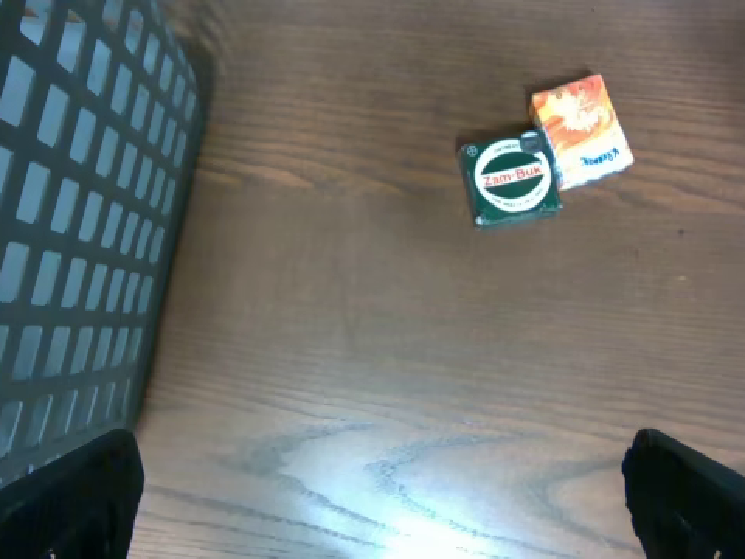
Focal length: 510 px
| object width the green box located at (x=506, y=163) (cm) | 6.5 |
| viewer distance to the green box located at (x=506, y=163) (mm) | 373 |
